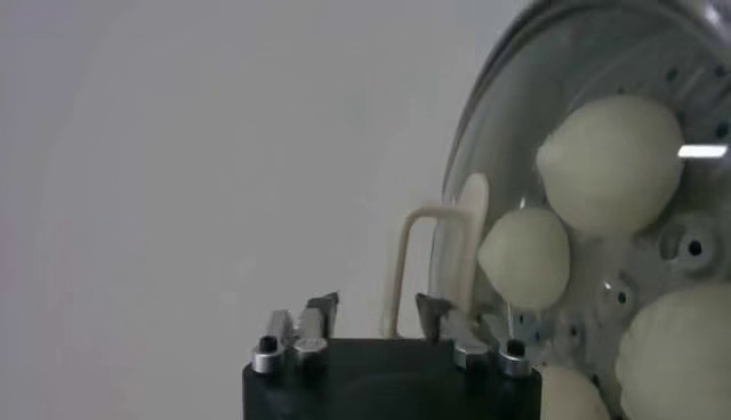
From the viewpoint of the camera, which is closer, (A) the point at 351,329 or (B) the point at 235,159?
(B) the point at 235,159

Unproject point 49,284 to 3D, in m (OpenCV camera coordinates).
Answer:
(-0.457, 0.105, 0.535)

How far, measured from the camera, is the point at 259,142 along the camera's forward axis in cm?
51.7

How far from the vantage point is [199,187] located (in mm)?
522

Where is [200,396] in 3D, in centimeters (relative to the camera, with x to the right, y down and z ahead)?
(-25.4, 28.1, 56.7)

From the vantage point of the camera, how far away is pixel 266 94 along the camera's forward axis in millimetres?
507

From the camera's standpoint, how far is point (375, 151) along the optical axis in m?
0.532

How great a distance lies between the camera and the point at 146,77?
499 millimetres

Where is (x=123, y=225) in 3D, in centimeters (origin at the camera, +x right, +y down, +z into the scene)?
(-34.5, 1.9, 52.8)

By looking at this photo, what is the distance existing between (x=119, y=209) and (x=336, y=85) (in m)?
0.351

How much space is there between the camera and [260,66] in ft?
1.646

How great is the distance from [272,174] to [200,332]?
0.261 meters

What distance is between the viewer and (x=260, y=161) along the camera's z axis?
521 mm

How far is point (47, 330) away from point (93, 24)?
43.5cm

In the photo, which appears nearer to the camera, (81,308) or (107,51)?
(107,51)

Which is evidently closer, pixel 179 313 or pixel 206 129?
pixel 206 129

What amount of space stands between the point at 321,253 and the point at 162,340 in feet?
0.886

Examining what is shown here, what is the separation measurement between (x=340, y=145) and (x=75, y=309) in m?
0.455

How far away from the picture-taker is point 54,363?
0.550 meters

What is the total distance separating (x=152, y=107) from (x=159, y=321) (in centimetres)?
30.5

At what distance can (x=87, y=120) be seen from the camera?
1.652ft
